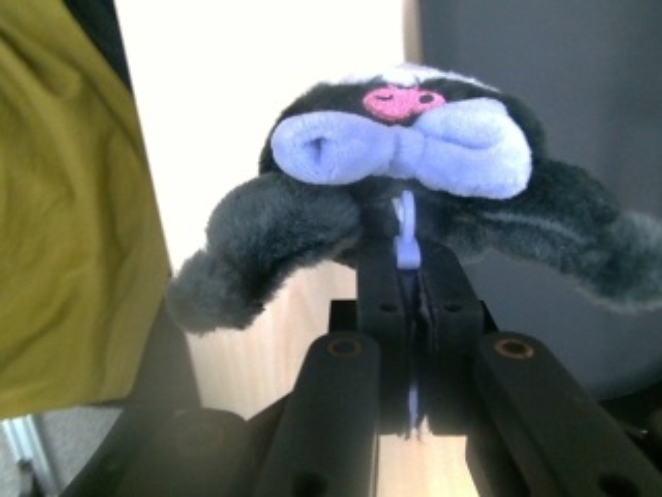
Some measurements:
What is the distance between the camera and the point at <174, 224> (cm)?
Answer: 26.5
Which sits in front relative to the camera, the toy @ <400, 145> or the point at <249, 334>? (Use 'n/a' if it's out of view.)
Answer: toy @ <400, 145>
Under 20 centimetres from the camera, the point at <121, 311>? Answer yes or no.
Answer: No
